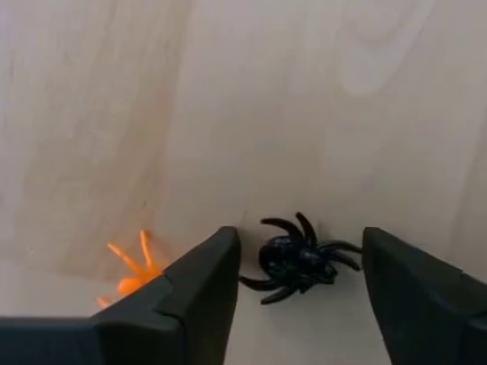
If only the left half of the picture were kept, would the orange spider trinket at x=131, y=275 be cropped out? no
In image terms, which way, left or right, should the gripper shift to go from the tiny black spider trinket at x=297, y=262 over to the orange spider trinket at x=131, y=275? left
